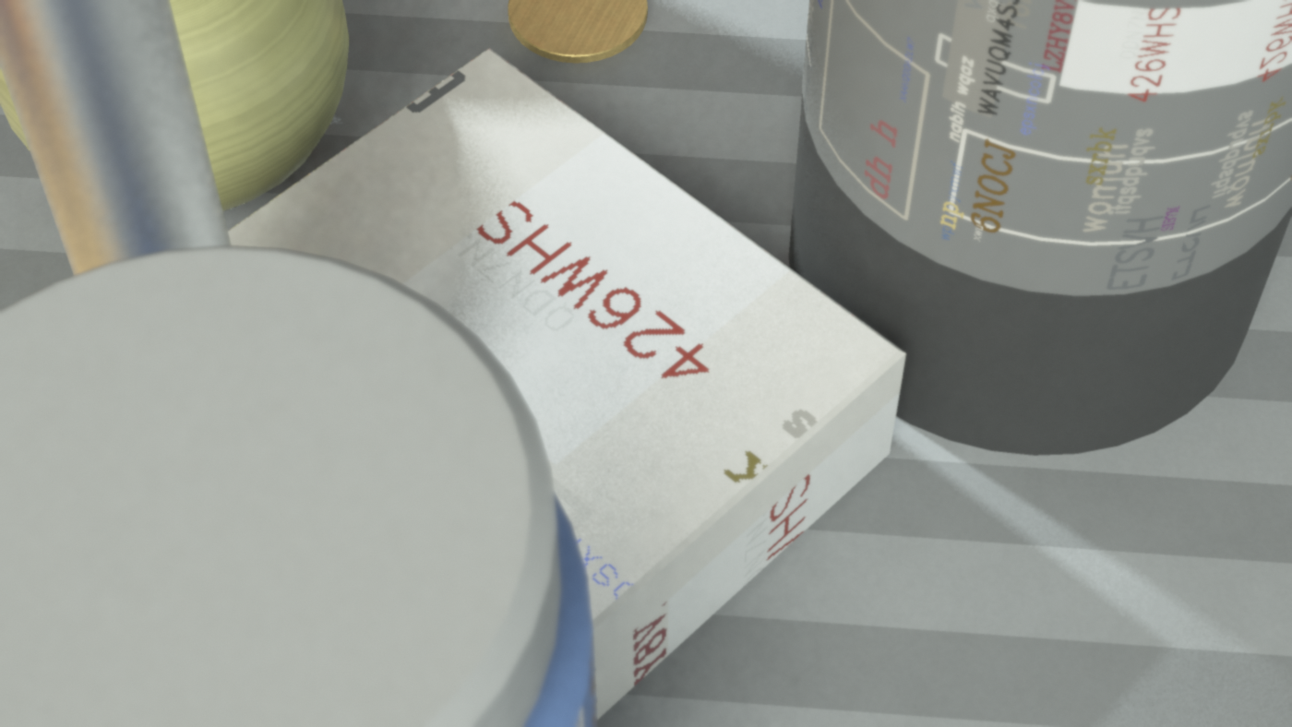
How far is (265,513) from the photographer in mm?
171

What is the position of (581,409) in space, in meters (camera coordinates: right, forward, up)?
(-0.009, 0.296, -0.006)

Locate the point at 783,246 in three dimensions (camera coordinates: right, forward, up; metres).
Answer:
(0.023, 0.349, 0.019)

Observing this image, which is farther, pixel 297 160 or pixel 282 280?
pixel 297 160

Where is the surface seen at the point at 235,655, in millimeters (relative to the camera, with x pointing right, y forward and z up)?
(-32, 163, -23)

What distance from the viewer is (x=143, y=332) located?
0.596 feet

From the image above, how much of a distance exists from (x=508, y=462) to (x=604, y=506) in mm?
113

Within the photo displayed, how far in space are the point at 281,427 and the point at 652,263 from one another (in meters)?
0.141

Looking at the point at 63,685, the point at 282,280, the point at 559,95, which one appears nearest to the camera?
the point at 63,685

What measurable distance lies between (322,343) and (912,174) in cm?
12.5

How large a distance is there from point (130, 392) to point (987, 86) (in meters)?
0.129

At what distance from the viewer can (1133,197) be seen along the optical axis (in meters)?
0.275

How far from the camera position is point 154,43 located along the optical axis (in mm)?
220

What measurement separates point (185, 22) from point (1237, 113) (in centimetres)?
15.1

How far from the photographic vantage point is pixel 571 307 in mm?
306

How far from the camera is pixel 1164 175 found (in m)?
0.272

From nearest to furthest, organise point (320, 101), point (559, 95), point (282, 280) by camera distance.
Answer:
point (282, 280) → point (320, 101) → point (559, 95)

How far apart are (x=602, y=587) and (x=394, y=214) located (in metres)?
0.072

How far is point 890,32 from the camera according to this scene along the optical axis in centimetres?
27.1

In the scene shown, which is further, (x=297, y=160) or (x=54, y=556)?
(x=297, y=160)

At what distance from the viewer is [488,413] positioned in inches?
6.94

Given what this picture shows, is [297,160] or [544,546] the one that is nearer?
[544,546]

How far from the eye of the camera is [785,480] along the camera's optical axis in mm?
296
